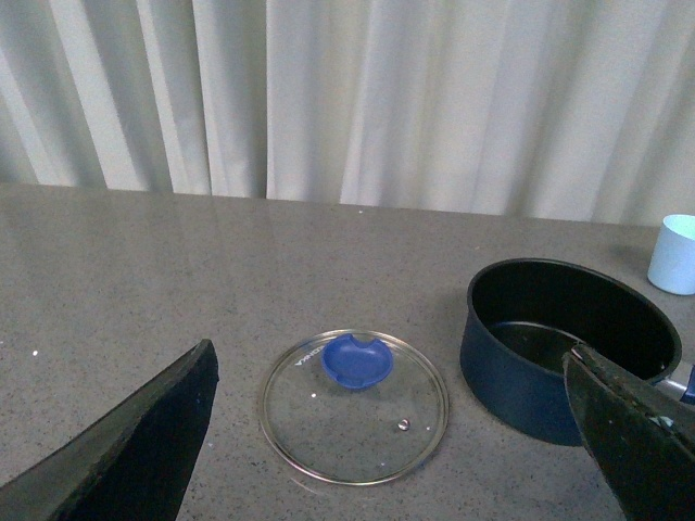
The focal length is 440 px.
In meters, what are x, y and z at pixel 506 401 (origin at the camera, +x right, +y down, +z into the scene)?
(0.132, 0.111, 0.356)

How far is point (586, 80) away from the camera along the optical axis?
0.60 metres

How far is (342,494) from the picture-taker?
315 millimetres

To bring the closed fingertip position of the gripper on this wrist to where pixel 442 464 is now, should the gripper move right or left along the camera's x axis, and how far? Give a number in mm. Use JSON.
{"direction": "right", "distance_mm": 66}

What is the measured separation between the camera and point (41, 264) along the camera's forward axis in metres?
0.58

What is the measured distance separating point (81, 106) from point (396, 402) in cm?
71.0

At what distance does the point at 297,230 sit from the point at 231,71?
0.25m

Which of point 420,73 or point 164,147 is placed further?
point 164,147

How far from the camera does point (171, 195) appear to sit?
30.71 inches

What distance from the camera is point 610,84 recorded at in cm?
59.1

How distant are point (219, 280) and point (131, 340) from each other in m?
0.13

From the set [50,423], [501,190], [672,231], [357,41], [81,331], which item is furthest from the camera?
[501,190]

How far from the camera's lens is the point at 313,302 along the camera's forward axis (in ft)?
1.69

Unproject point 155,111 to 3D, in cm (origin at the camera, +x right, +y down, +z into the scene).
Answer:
(-31.4, -25.6, 70.8)

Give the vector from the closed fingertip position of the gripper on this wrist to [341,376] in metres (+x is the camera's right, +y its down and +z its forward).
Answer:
(-0.013, 0.067, 0.251)

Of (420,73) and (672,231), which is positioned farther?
(420,73)

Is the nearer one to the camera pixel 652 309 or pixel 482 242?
pixel 652 309

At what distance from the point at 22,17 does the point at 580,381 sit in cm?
86.6

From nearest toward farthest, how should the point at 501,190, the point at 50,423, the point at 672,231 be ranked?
the point at 50,423, the point at 672,231, the point at 501,190

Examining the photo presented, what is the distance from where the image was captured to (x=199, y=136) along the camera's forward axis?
27.96 inches

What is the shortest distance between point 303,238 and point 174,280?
19.5 centimetres

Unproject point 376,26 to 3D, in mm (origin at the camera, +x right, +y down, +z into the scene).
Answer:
(40, -323, 579)

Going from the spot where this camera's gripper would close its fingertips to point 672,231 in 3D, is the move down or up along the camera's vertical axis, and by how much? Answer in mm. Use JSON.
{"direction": "up", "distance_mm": 64}

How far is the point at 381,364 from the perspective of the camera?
14.36 inches

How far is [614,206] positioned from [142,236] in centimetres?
75.7

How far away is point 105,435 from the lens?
0.07 metres

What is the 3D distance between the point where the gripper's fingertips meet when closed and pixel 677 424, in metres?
0.06
